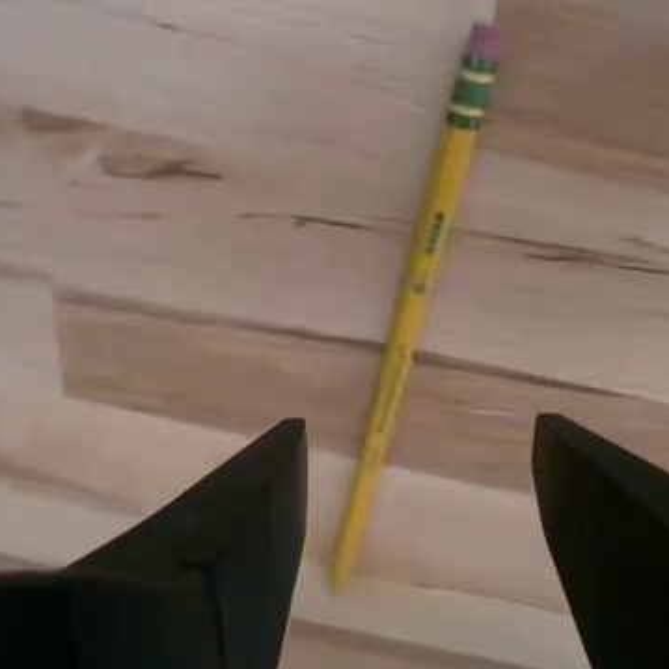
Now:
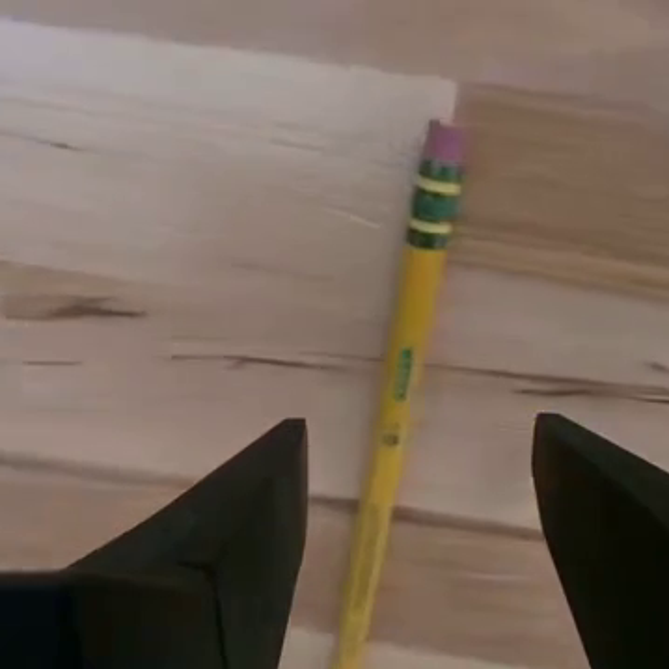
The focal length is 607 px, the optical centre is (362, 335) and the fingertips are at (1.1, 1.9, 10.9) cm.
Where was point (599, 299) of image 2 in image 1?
[594, 180]
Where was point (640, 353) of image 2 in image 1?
[622, 228]
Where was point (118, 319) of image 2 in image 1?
[201, 180]
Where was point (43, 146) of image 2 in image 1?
[151, 25]
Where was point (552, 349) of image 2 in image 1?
[554, 221]
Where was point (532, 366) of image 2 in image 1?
[537, 235]
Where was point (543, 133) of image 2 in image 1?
[562, 37]
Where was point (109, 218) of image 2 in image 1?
[201, 92]
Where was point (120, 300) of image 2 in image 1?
[202, 163]
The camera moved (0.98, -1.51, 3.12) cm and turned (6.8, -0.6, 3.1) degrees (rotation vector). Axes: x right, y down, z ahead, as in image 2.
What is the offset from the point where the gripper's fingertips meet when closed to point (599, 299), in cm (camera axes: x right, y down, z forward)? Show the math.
Same point in image 1: (594, 180)
Lens distortion: small
With the camera's turn undone = (594, 180) rotated by (-6.8, 0.6, -3.1) degrees = (589, 242)
Shift in y = 242 - 299 = -57 px
Pixels from centre = 242 - 335 = -93 px
Depth = (focal length * move down - pixels from centre * move ahead) / shift = (607 * (-1.51) - (-93) * 3.12) / (-57) = (-916.57 - (-290.16)) / (-57) = -626.41 / (-57) = 11.0 cm
Right of the camera = (x - centre x) * depth / focal length = (599 - 362) * 11.0 / 607 = 4.3 cm
Down from the camera = (y - centre y) * depth / focal length = (299 - 335) * 11.0 / 607 = -0.7 cm
Offset = (right, down, depth) - fingertips = (4.3, -0.7, 11.0) - (1.1, 1.9, 10.9) = (3.2, -2.6, 0.1) cm
Is that point where the fingertips would close? no
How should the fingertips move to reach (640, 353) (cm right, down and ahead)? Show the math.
Same point in image 1: (622, 228)
Lens distortion: small
With the camera's turn undone = (622, 228) rotated by (-6.8, 0.6, -3.1) degrees = (621, 287)
Shift in y = 287 - 353 = -66 px
Pixels from centre = 287 - 335 = -48 px
Depth = (focal length * move down - pixels from centre * move ahead) / shift = (607 * (-1.51) - (-48) * 3.12) / (-66) = (-916.57 - (-149.76)) / (-66) = -766.81 / (-66) = 11.6 cm
Right of the camera = (x - centre x) * depth / focal length = (640 - 362) * 11.6 / 607 = 5.3 cm
Down from the camera = (y - centre y) * depth / focal length = (353 - 335) * 11.6 / 607 = 0.3 cm
Offset = (right, down, depth) - fingertips = (5.3, 0.3, 11.6) - (1.1, 1.9, 10.9) = (4.2, -1.6, 0.7) cm
Is that point where the fingertips would close? maybe
